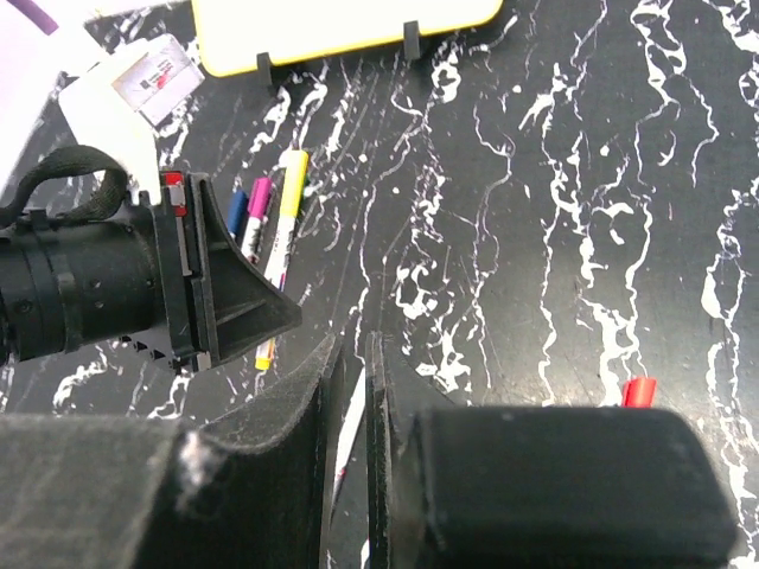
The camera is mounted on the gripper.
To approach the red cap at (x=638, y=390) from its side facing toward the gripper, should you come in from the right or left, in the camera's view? left
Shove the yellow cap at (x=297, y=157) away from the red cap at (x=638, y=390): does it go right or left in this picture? left
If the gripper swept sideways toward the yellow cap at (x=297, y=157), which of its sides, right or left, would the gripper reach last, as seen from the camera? left
